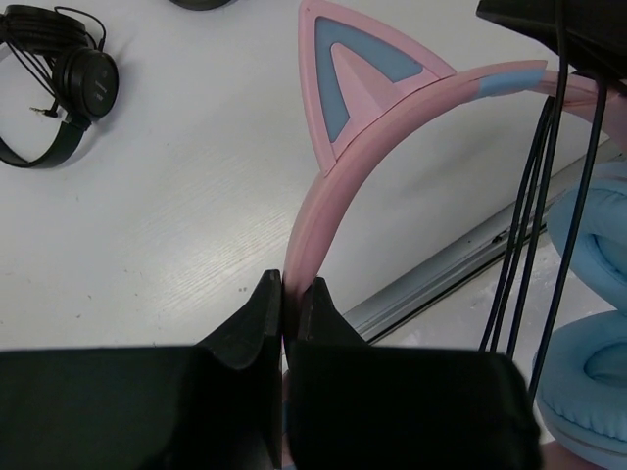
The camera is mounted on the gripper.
Pixel x=9, y=117 or the thin pink headband located at x=323, y=187, which one's closer?
A: the thin pink headband located at x=323, y=187
B: pixel x=9, y=117
Answer:
A: the thin pink headband located at x=323, y=187
How far back from the lens is the cat ear located at x=353, y=79?
A: 0.20 m
B: 0.07 m
C: 0.33 m
D: 0.12 m
Answer:
D: 0.12 m
Depth-wise, pixel x=567, y=83 or pixel x=150, y=245: which comes first?
A: pixel x=567, y=83
B: pixel x=150, y=245
Answer:
A: pixel x=567, y=83
So how far away from us is pixel x=461, y=221 in this picture?
A: 0.41 m
B: 0.73 m
C: 1.30 m
D: 0.23 m
Answer:
A: 0.41 m
Find the real distance, not the image one, between the thin pink headband located at x=323, y=187 and the cat ear located at x=353, y=79.
A: 0.01 m
B: 0.03 m
C: 0.02 m
D: 0.07 m
Answer:
B: 0.03 m
What depth does the camera see pixel x=43, y=23 at?
A: 0.24 m
B: 0.36 m
Answer:
B: 0.36 m
